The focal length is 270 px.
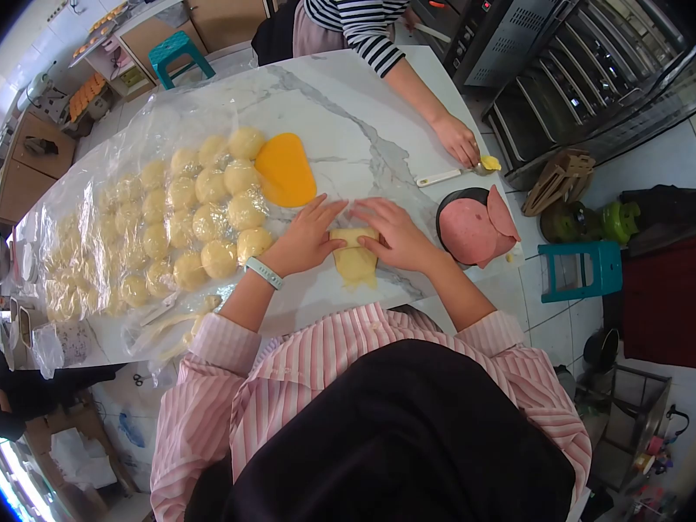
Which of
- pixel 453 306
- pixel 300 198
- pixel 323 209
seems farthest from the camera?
pixel 300 198

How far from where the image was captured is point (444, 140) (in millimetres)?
453

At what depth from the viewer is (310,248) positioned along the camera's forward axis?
37.7cm

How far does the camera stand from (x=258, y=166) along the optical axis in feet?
1.50

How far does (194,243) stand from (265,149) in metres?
0.21

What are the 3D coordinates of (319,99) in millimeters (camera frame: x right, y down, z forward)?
(-60, -337, 484)

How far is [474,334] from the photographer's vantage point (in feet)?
1.12

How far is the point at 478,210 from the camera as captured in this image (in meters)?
0.39

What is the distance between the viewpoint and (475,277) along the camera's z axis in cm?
132.1

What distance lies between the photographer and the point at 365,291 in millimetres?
447

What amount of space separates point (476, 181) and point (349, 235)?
27.3 centimetres

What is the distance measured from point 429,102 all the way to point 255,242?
1.351 ft

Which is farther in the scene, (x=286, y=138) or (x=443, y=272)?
(x=286, y=138)

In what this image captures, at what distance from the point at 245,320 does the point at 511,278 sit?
1443 mm

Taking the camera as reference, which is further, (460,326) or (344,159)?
(344,159)

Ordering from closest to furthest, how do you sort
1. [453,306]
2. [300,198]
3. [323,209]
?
[453,306]
[323,209]
[300,198]

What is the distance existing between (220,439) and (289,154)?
17.75 inches

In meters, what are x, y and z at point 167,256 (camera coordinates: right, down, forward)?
(-0.321, -0.009, 0.402)

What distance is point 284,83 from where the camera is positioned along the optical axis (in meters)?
0.49

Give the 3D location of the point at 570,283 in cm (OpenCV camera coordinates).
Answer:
(147.9, 13.8, 132.7)

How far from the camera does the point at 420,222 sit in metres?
0.46

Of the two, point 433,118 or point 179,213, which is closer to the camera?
point 179,213

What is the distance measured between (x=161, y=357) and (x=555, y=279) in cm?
186.8
